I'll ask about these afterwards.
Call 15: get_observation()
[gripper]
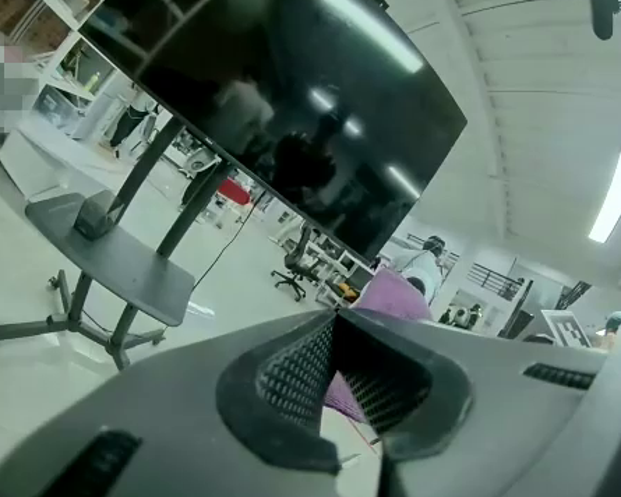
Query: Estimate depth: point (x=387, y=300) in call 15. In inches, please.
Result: 7.9
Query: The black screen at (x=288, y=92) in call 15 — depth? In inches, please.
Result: 18.1
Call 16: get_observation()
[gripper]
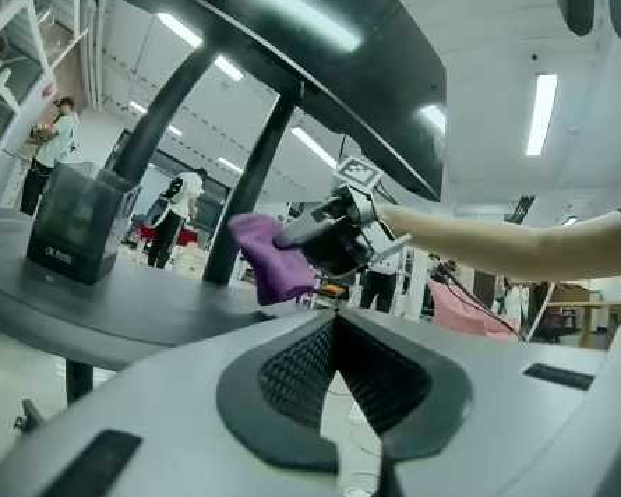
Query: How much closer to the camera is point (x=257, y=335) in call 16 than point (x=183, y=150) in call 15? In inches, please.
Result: 177.1
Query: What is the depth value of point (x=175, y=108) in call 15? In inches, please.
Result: 16.2
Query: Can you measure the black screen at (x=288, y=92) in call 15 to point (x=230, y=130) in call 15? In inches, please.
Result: 7.1
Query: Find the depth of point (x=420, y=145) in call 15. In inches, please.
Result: 23.7
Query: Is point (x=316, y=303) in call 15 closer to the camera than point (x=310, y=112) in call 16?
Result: No.
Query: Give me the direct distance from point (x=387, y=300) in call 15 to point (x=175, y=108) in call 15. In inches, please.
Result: 24.2
